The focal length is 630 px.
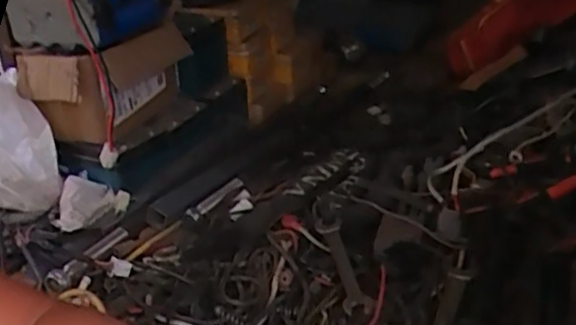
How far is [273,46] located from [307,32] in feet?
0.593

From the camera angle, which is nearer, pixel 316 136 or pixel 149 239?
pixel 149 239

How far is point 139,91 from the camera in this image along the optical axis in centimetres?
79.8

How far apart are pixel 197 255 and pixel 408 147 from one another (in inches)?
14.08

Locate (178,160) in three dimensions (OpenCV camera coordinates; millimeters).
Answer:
(-146, -2, 840)

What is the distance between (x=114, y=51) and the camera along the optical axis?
2.441 feet

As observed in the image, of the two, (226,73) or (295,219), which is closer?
(295,219)

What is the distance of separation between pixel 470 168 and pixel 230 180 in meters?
0.305

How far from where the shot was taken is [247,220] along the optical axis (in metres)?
0.729

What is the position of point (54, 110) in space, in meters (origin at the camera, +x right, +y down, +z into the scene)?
(-0.278, -0.062, 0.748)

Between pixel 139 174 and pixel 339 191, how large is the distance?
252 mm

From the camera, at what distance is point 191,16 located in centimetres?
90.9

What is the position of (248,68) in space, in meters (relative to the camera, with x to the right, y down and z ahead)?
(-0.063, -0.150, 1.004)

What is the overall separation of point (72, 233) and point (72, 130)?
0.456 ft

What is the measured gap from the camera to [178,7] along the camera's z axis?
909 millimetres

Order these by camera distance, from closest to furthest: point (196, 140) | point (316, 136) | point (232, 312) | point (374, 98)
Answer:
point (232, 312)
point (196, 140)
point (316, 136)
point (374, 98)

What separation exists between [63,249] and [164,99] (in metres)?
0.306

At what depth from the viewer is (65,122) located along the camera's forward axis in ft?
2.468

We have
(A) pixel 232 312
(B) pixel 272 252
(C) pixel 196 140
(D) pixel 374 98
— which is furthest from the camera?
(D) pixel 374 98

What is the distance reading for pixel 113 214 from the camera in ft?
2.368

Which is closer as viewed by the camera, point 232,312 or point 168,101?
point 232,312

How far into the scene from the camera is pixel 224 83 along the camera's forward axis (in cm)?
97.3

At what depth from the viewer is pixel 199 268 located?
653mm
